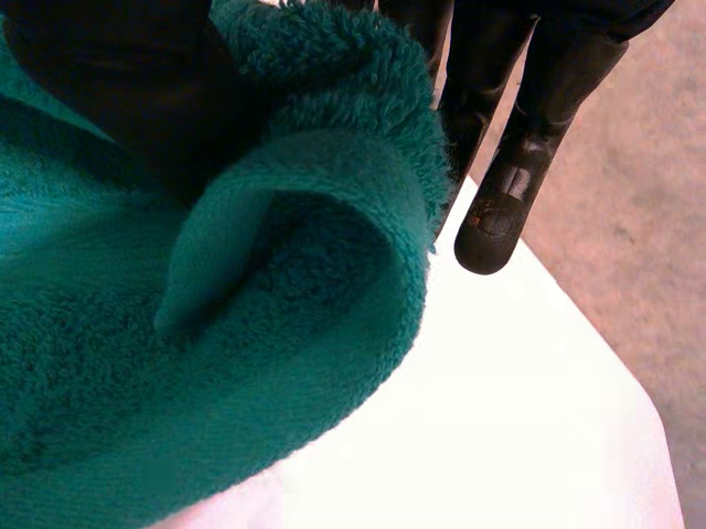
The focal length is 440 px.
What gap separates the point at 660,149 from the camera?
0.526m

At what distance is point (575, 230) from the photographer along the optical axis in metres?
0.599

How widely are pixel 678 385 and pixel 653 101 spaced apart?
37.8 centimetres

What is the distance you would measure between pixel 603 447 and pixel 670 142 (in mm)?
370

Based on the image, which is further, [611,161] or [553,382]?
[611,161]

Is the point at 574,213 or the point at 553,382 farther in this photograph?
the point at 574,213

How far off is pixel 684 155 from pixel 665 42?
13.3cm

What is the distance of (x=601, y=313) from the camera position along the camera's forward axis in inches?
24.14

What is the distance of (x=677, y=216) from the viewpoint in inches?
21.13

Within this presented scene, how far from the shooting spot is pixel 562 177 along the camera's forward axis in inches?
23.10

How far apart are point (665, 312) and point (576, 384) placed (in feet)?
0.763

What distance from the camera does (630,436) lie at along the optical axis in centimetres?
46.5

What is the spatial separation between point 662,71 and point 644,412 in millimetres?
414

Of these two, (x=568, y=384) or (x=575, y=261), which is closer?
(x=568, y=384)

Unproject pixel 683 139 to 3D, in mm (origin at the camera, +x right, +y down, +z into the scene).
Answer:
(398, -145, 512)

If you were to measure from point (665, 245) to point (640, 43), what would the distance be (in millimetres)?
248

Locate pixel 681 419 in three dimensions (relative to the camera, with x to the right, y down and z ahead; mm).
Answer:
(463, 221, 600)

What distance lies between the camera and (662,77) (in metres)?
0.504

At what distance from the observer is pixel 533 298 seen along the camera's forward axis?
1.702 feet

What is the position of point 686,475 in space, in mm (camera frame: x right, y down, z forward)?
(484, 308, 619)

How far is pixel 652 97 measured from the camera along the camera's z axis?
20.24 inches
